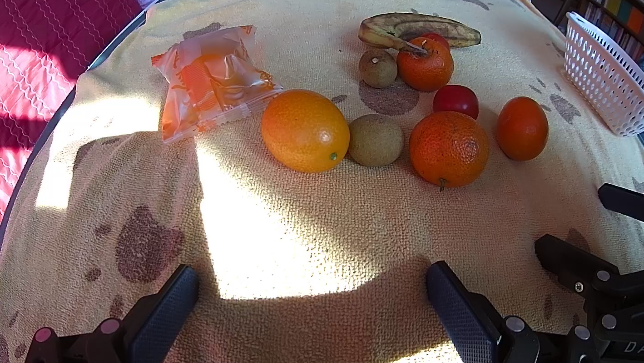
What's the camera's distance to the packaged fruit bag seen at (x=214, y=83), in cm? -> About 13.2 centimetres.
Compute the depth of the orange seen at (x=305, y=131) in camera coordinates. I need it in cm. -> About 11.8 centimetres.
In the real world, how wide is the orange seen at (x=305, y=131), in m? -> About 0.042 metres.
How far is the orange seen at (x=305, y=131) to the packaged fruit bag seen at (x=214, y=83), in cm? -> About 5.7 centimetres.
